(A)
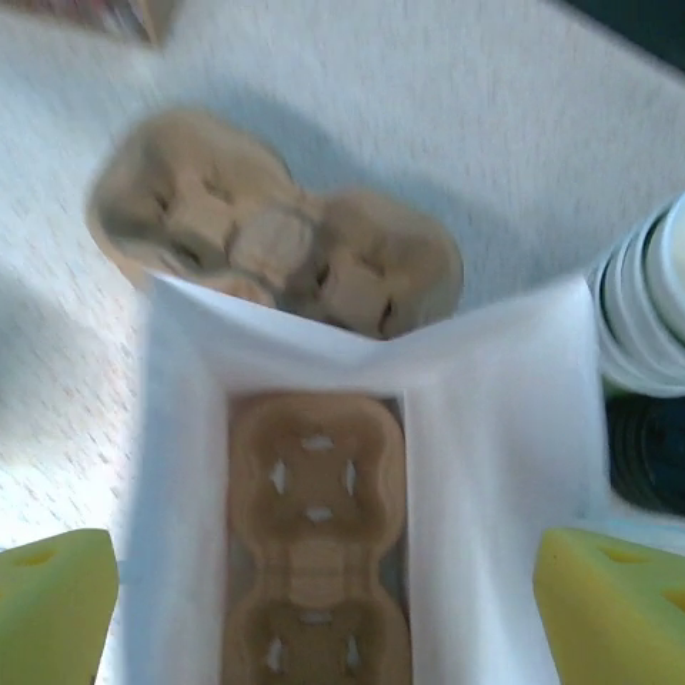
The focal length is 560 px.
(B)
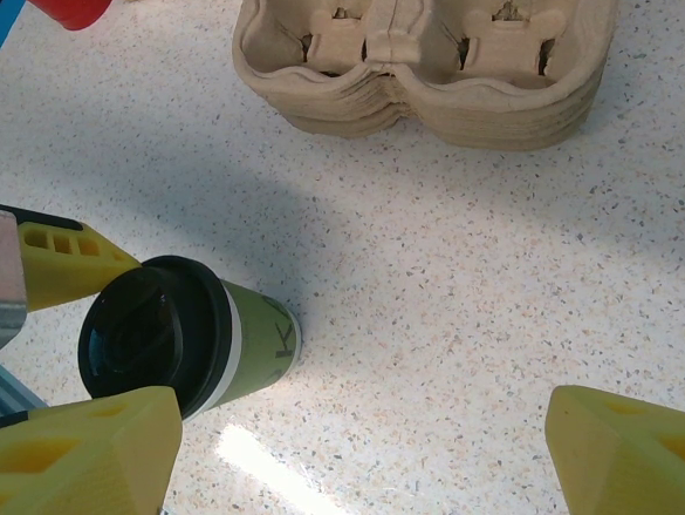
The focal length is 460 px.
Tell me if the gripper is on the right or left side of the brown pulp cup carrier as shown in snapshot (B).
left

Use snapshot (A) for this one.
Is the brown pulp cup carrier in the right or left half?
left

